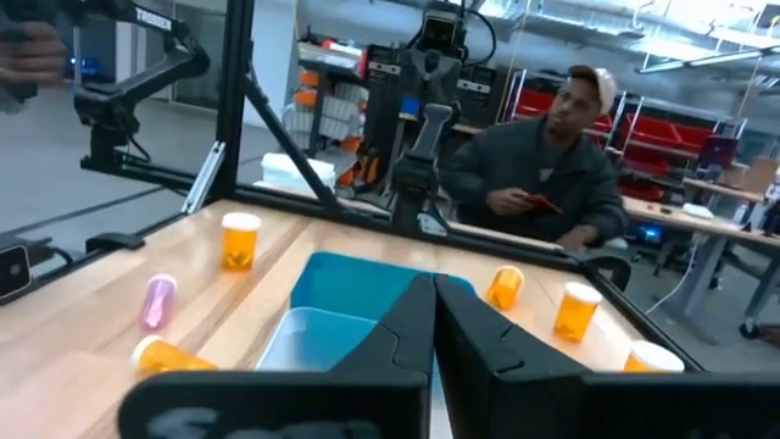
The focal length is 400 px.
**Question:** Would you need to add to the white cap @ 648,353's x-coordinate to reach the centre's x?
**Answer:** no

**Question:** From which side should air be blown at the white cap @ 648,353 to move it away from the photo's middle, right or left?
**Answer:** left

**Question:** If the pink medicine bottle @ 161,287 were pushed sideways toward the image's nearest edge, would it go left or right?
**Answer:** left

